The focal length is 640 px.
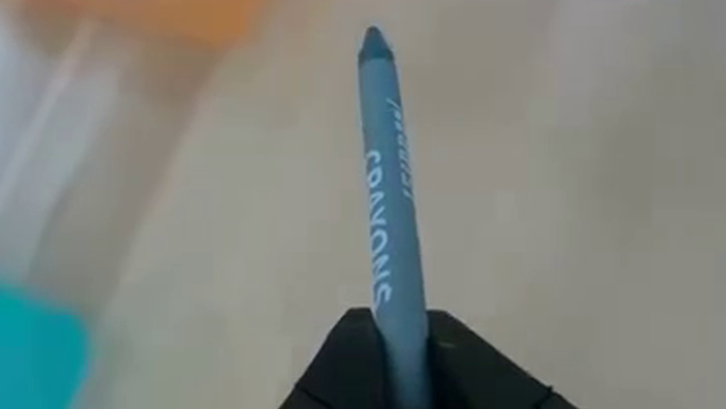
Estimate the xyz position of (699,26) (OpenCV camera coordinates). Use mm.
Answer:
(119, -63, 230)

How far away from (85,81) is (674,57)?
26.3cm

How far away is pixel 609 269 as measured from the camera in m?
0.214

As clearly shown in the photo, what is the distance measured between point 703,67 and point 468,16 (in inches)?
3.46

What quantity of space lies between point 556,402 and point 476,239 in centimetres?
16.2

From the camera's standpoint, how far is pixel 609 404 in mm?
202

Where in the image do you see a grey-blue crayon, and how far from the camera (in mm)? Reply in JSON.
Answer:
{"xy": [386, 188], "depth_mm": 109}

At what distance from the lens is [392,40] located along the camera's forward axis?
26.7 cm

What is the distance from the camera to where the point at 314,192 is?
25.7 centimetres

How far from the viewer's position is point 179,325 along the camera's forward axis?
0.845ft

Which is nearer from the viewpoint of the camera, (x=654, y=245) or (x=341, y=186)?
(x=654, y=245)

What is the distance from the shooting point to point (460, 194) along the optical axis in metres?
0.238

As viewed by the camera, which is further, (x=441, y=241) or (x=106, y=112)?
(x=106, y=112)

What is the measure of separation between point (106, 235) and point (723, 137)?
0.248m

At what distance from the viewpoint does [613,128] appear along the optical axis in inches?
8.99

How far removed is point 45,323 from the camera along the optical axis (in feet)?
0.911

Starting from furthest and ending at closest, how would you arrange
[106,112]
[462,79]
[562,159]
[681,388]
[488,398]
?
[106,112], [462,79], [562,159], [681,388], [488,398]

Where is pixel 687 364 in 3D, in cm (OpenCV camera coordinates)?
(10.2, 5.0, 19.8)
